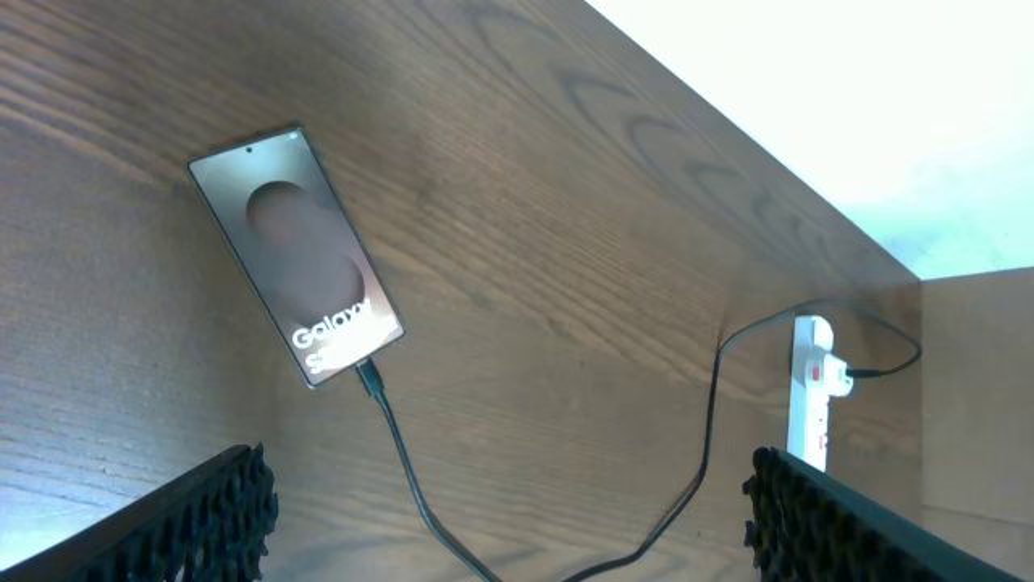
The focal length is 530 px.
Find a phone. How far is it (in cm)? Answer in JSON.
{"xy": [264, 185], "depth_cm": 34.3}
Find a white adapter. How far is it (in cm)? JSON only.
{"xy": [819, 380], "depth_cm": 67.0}
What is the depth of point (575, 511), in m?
0.472
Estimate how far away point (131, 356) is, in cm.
29.9
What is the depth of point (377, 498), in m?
0.372
